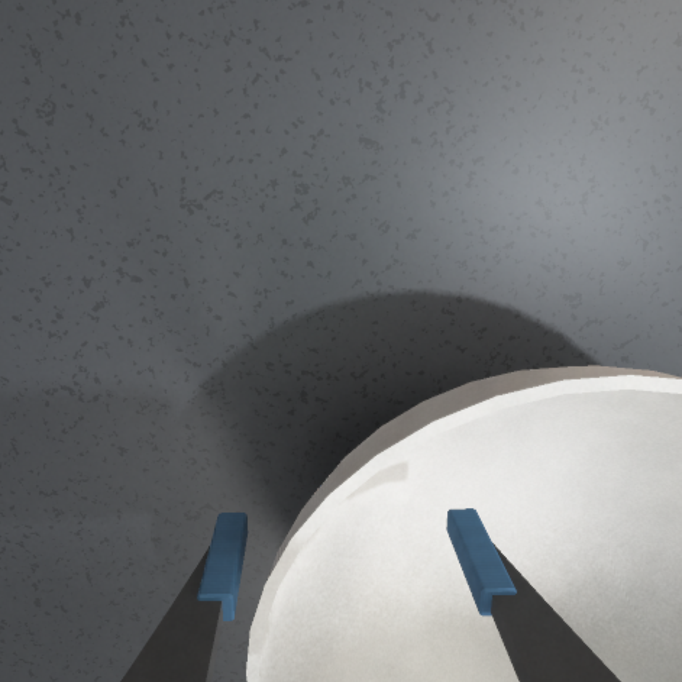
the bowl at pixel (550,506) camera depth: 17.5cm.
the spot at pixel (55,420) distance to camera: 15.4cm.
the spot at pixel (678,180) distance from lens: 14.6cm.
the spot at pixel (97,385) vs the spot at pixel (165,152) nearer: The spot at pixel (165,152).
the spot at pixel (468,28) vs the spot at pixel (246,411) closest: The spot at pixel (468,28).
range to the spot at pixel (558,180): 14.3cm.
